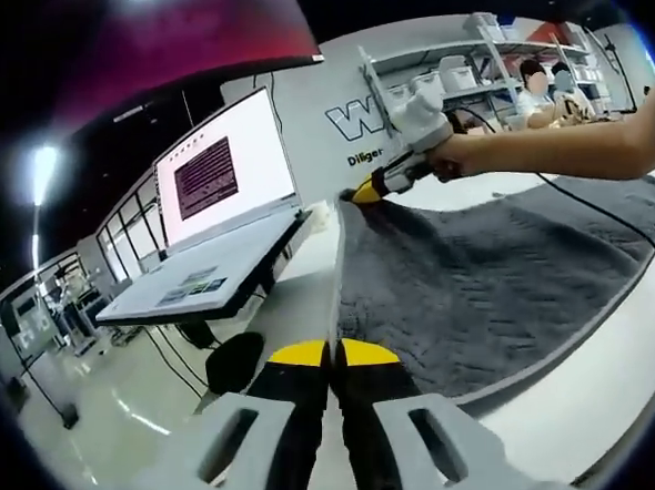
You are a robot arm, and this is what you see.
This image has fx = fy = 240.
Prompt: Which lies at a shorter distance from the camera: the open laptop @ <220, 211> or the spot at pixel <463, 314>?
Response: spot at pixel <463, 314>

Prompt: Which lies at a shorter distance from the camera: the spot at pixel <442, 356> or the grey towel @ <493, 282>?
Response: spot at pixel <442, 356>

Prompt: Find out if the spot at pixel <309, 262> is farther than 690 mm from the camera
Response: No.

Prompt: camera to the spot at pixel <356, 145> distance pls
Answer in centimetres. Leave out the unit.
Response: 260.8

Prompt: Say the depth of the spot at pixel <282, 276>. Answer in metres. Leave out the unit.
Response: 0.488

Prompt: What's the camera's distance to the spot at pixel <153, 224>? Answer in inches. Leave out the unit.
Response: 145.9

